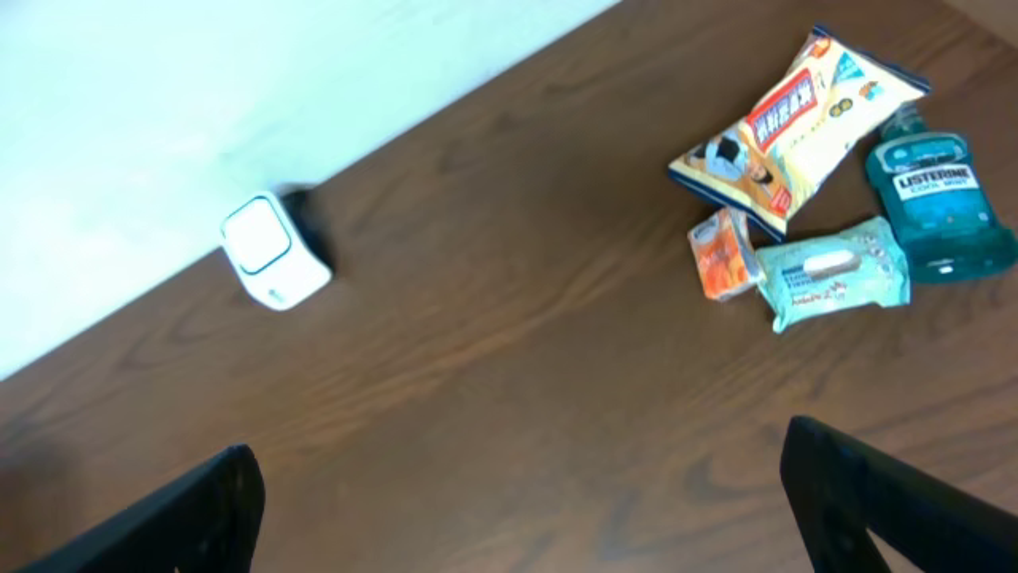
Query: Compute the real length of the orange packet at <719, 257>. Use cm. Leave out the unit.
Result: 8.0
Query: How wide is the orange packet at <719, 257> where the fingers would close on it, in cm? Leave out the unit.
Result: 5.2
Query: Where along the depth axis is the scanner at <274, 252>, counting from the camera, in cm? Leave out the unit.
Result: 60.5
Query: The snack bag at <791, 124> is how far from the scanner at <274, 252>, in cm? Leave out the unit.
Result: 57.3
